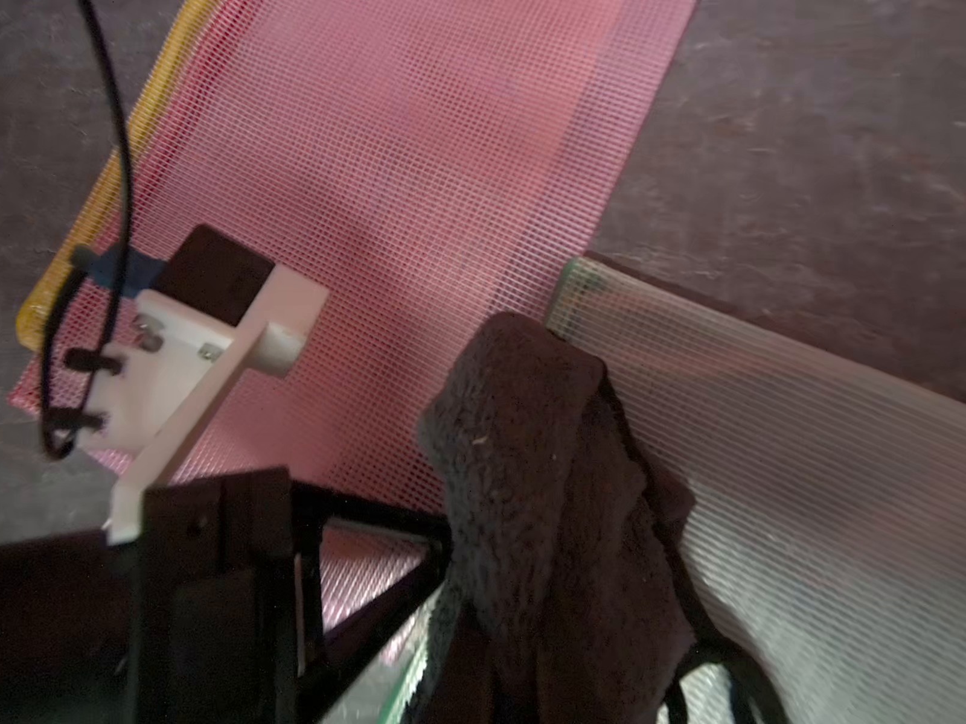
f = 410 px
gap fingertips the dark fleecy cloth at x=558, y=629 (centimetres): 2
